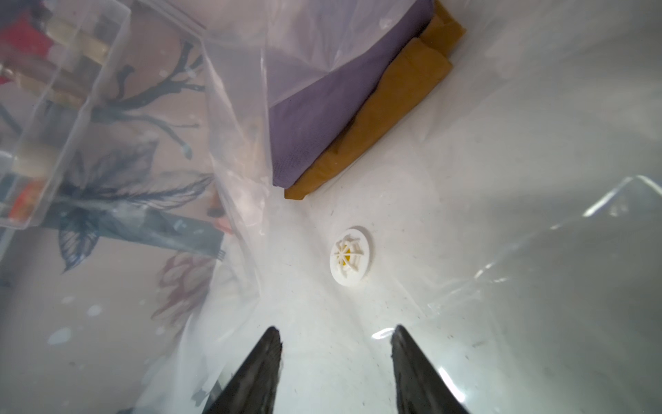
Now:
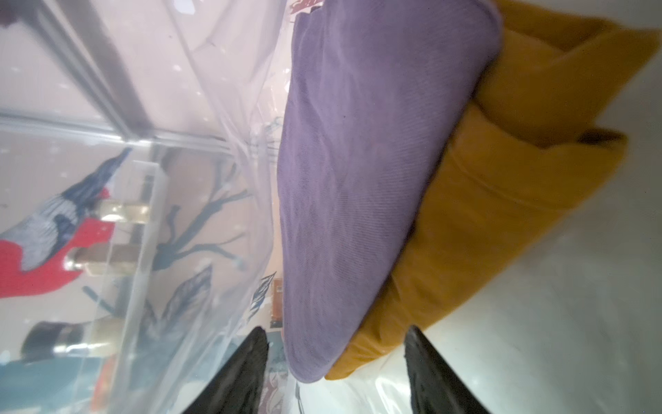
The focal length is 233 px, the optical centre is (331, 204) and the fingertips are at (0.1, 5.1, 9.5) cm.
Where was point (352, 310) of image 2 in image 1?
[329, 131]
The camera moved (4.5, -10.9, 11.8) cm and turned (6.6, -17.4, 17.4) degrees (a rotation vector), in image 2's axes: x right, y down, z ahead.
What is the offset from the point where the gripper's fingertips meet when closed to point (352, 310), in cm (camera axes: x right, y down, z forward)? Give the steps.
Same point in image 1: (329, 131)
Lens distortion: small, but non-square pixels can throw off triangulation
Depth by eye ≈ 13.9 cm
Right of the camera ≈ 1.2 cm
Down from the camera ≈ 5.9 cm
Offset = (right, down, depth) − fingertips = (1.2, 5.9, 13.9) − (0.1, 5.1, 9.5) = (1.1, 0.8, 4.4) cm
If I closed now, would that point be between the fingertips? no
